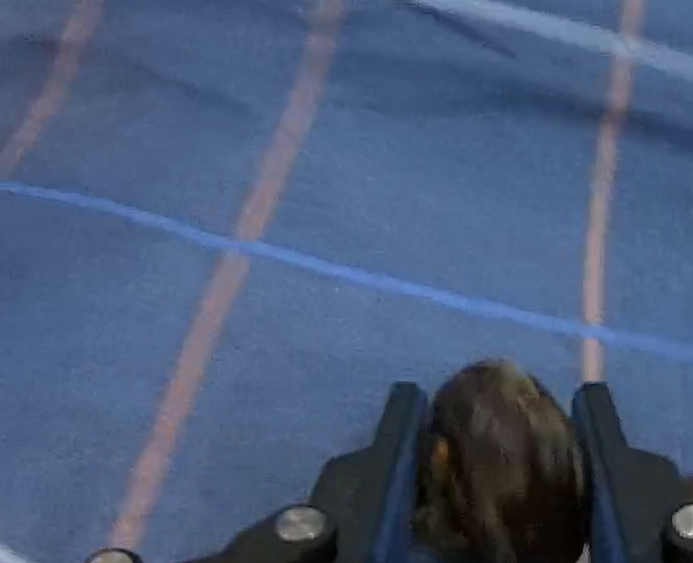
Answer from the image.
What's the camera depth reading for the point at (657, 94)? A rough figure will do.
17 cm
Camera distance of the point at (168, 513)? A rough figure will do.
12 cm
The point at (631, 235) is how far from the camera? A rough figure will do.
16 cm
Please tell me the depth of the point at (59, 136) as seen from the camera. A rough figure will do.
18 cm
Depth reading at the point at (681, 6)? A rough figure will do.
17 cm
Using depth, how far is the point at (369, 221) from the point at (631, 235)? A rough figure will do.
7 cm
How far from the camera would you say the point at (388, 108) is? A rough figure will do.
18 cm
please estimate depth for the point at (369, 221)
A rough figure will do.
16 cm
